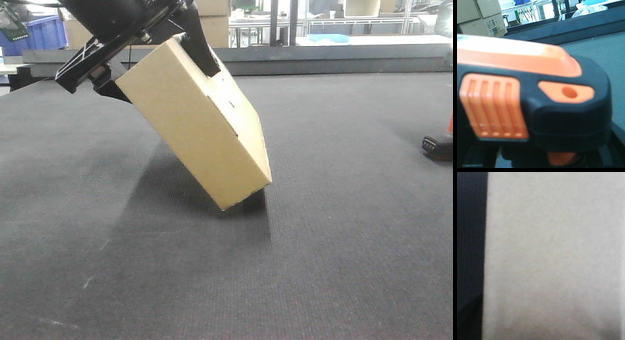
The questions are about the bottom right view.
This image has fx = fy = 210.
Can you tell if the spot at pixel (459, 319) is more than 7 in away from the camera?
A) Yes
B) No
B)
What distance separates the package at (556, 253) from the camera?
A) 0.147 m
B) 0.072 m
B)
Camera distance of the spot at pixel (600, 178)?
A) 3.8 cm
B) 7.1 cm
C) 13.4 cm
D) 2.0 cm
B)
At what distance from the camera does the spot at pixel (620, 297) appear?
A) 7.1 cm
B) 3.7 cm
A)
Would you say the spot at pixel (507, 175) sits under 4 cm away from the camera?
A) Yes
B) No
B)
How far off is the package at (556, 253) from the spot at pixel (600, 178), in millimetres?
31 mm
